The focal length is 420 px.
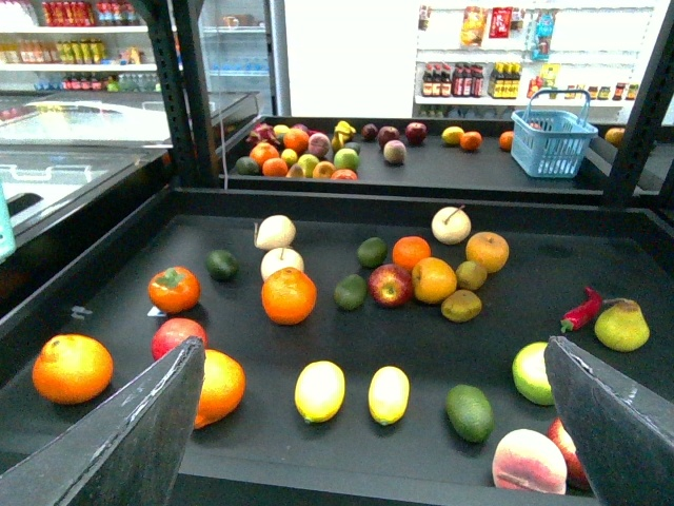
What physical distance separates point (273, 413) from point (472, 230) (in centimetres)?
67.6

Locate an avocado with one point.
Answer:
[469,412]

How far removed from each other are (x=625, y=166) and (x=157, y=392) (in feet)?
3.805

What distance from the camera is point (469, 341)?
0.694m

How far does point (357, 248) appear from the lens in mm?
953

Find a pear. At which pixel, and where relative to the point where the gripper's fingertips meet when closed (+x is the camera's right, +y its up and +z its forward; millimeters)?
[621,326], offset (434, -83, 545)

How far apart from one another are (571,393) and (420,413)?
0.520 m

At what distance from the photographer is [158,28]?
0.911m

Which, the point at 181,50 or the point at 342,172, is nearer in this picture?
the point at 181,50

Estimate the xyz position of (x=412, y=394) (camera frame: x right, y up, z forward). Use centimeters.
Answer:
(10.7, -19.6, 60.1)

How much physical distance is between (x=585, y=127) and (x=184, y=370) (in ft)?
5.105

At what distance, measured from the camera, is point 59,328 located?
714mm

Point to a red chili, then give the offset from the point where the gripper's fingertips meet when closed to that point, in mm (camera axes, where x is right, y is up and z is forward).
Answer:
[581,310], offset (416, -68, 621)

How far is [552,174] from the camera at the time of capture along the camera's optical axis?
53.57 inches

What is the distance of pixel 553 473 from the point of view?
430 millimetres

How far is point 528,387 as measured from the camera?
0.570 meters

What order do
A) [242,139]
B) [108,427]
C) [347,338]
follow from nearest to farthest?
[108,427], [347,338], [242,139]

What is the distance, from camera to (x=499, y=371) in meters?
0.635

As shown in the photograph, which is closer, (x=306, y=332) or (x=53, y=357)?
(x=53, y=357)

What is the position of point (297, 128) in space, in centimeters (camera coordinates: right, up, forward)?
(-17.3, 56.2, 181.2)
